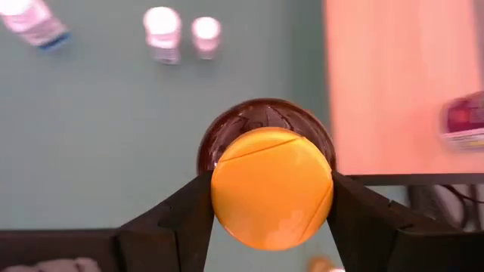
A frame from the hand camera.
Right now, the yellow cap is 23 mm from the gripper tips.
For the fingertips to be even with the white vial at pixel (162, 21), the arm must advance 263 mm.
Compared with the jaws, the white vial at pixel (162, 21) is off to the left.
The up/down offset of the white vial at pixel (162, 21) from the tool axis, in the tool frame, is 87 mm up.
